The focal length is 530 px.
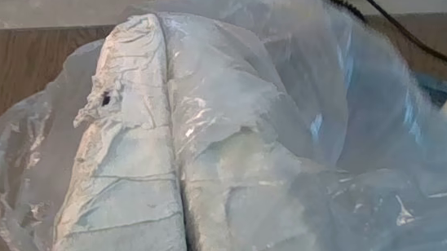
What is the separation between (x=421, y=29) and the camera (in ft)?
3.63

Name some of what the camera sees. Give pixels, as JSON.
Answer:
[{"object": "bag", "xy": [326, 161]}]

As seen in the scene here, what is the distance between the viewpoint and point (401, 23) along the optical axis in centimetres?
110.7

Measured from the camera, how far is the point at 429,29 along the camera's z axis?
1.11 metres

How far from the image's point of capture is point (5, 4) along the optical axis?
3.286 ft

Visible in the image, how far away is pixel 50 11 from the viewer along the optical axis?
3.297 ft
